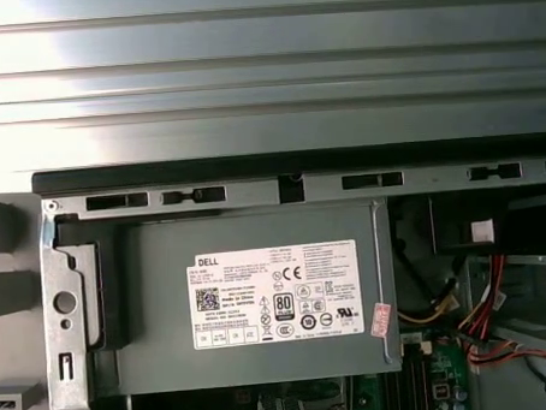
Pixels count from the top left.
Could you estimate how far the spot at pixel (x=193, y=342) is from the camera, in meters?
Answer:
0.210 meters.
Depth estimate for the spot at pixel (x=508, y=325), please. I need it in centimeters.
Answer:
33.2 centimeters.
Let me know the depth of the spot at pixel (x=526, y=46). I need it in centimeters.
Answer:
40.3 centimeters.
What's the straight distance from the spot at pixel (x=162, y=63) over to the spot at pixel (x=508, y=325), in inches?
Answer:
12.8 inches.
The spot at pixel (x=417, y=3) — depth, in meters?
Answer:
0.402 meters.
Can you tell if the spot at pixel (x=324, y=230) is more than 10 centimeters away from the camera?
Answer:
Yep.
